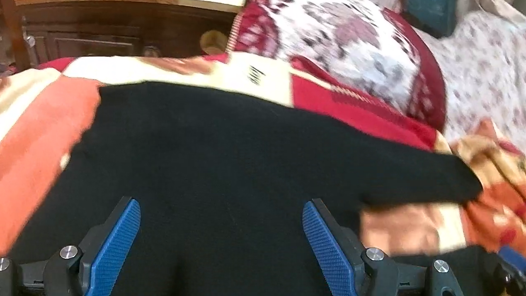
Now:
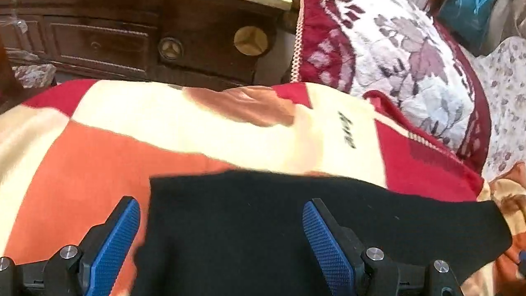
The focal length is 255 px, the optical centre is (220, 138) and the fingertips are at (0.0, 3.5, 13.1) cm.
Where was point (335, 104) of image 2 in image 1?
[249, 62]
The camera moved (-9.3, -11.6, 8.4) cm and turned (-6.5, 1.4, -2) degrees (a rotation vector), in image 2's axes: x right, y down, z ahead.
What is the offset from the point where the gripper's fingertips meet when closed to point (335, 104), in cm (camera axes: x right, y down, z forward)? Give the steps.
Match in image 1: (249, 62)
Lens distortion: too large to triangulate
Depth by eye ≈ 27.2 cm
Right of the camera ≈ 13.2 cm
Down from the camera ≈ -3.9 cm
Offset = (right, down, depth) − fingertips = (13.2, -3.9, 27.2) − (0.0, 3.5, 13.1) = (13.2, -7.4, 14.1) cm
Between the fingers? no
